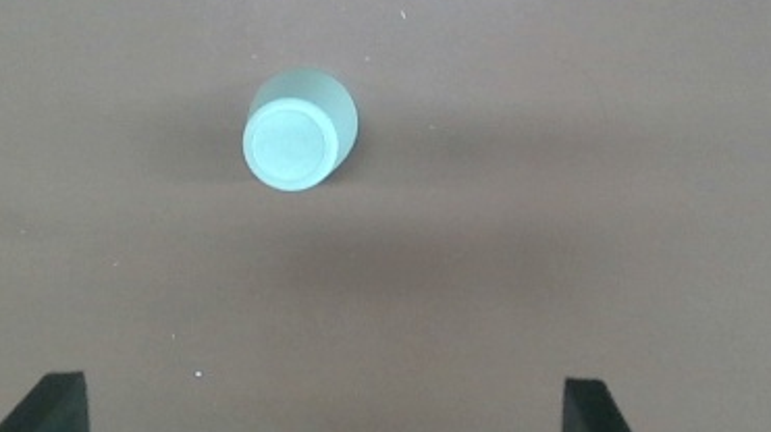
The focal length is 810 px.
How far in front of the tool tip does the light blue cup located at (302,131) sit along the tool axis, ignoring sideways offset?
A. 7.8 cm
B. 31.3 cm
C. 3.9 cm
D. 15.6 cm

B. 31.3 cm

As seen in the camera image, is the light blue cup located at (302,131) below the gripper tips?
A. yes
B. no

B. no

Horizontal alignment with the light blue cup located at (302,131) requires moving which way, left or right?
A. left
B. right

A. left

